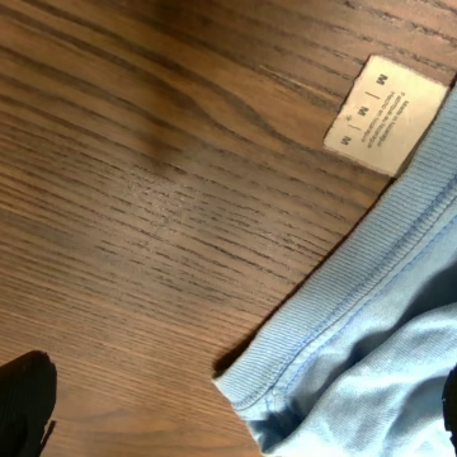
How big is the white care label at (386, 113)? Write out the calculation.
Real size ~ 2.6 cm
Edges: (361, 161), (410, 70)
Size in pixels = sqrt((410 - 361)**2 + (161 - 70)**2) = 103 px
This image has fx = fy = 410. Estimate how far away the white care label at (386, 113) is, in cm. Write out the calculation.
Depth = focal length * real size / size in pixels = 410 * 2.6 / 103 = 10.3 cm
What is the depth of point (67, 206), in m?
0.129
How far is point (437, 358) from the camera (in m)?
0.153
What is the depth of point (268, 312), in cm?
15.1
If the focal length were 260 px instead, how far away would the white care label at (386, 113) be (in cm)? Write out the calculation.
Depth = focal length * real size / size in pixels = 260 * 2.6 / 103 = 6.6 cm
